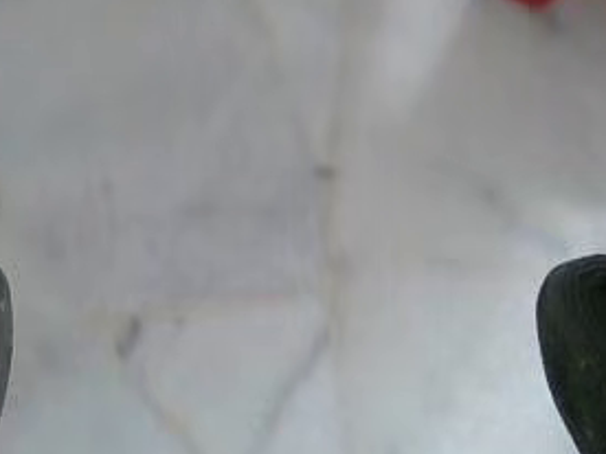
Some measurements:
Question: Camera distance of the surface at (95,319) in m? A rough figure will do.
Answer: 0.66 metres

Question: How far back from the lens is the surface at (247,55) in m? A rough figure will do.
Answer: 0.73 metres

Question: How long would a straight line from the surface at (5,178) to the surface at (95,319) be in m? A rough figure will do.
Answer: 0.13 metres

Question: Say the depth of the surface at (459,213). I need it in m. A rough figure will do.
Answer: 0.74 metres

